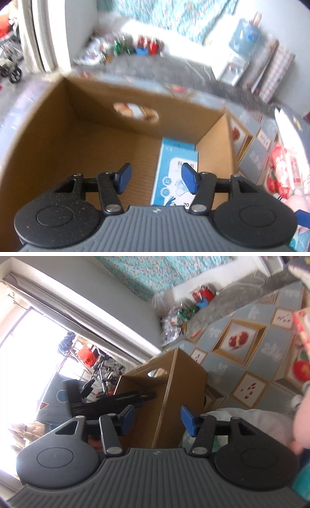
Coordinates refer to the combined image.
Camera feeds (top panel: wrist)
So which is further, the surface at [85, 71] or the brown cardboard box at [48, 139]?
That's the surface at [85, 71].
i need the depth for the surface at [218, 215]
Its depth is about 5.3cm.
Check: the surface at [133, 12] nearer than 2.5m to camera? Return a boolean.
true
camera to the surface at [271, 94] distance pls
I'd say 137.9cm.
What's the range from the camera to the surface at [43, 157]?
It's 19.2cm away.
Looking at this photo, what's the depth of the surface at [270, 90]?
The camera is 134.6cm from the surface at [270, 90].
